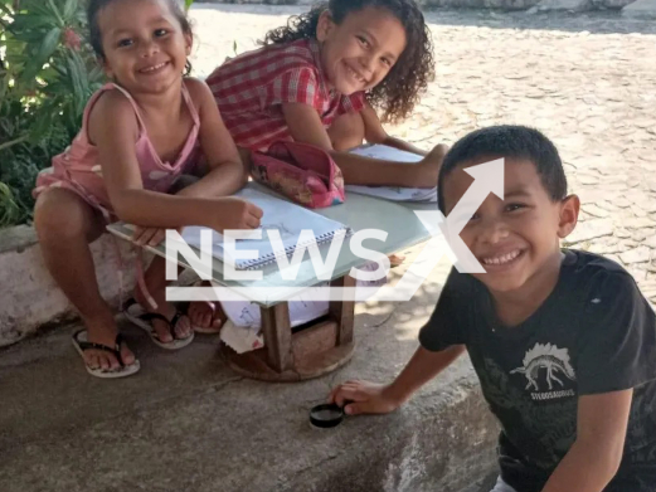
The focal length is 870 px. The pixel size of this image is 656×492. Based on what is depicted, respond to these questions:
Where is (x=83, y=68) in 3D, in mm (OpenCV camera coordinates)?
(-747, -543, 2670)

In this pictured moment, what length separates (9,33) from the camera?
281 cm

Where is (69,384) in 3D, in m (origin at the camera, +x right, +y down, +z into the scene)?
(-0.70, 0.38, 2.37)

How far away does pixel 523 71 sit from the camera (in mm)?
6482

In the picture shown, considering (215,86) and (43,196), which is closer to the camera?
(43,196)

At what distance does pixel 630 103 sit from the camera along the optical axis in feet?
18.0

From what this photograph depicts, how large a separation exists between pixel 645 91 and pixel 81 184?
4435 millimetres

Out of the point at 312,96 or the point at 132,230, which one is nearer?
the point at 132,230

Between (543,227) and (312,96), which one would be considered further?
(312,96)

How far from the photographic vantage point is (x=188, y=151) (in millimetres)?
2419

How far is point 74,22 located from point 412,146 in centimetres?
112

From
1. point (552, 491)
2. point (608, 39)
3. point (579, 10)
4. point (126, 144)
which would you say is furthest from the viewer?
point (579, 10)

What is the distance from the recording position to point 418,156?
2627mm

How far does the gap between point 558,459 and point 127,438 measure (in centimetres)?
102

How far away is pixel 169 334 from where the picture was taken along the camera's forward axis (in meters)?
2.53

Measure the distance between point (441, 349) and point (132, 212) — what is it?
806mm

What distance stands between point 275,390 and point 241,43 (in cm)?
598

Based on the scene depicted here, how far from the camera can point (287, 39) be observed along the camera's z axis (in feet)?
9.21

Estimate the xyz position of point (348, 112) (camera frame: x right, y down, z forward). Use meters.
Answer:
(0.07, -0.43, 2.82)

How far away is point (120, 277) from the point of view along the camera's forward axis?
2.71 meters

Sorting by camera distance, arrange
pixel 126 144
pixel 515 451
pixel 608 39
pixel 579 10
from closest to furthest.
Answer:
pixel 515 451 → pixel 126 144 → pixel 608 39 → pixel 579 10

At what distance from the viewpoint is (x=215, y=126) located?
2.48 m

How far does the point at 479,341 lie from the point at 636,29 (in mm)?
6670
